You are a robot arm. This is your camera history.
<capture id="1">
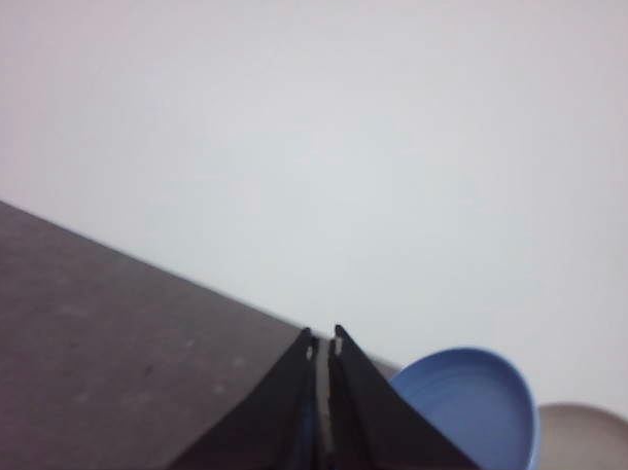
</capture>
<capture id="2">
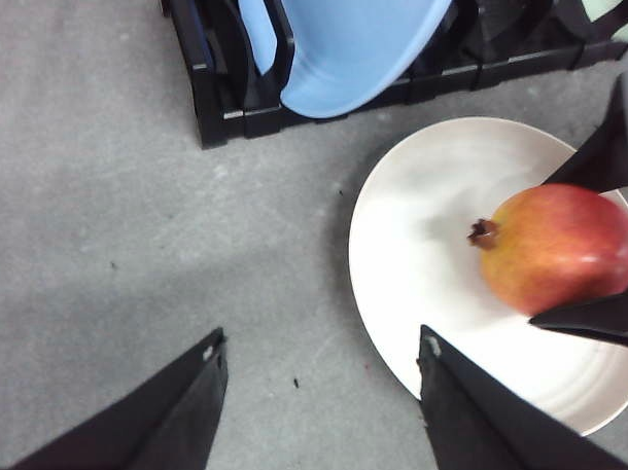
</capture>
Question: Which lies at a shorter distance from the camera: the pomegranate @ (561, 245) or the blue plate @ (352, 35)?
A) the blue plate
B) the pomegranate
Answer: B)

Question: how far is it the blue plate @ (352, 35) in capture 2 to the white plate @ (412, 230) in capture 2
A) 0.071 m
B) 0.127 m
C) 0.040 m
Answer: B)

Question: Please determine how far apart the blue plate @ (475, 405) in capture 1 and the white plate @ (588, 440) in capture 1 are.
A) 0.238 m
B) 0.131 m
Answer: B)

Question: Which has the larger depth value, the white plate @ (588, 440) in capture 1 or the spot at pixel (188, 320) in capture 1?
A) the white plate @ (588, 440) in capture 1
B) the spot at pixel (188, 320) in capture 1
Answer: B)

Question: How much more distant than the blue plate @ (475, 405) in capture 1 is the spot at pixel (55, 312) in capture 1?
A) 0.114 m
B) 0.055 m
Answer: A)

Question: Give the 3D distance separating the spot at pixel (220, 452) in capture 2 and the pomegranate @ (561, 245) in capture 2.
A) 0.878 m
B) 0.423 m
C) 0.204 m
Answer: C)

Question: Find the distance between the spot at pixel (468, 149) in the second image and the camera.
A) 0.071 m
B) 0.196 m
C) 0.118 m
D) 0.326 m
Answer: D)

